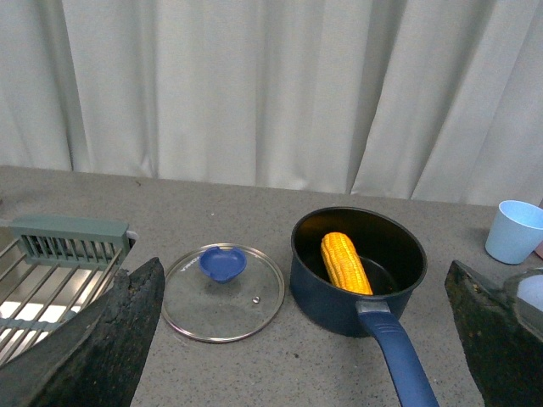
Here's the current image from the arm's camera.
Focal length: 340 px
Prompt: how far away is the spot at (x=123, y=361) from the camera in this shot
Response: 0.077 m.

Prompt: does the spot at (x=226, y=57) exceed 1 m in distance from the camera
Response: No.

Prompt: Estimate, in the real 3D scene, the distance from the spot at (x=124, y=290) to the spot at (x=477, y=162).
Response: 0.737 m.

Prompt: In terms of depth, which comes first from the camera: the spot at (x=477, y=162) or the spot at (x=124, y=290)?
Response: The spot at (x=124, y=290).

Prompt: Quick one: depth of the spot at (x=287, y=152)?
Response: 0.672 m.

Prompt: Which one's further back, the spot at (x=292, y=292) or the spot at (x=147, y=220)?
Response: The spot at (x=147, y=220).

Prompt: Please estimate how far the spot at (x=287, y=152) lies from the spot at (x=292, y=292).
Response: 0.306 m.

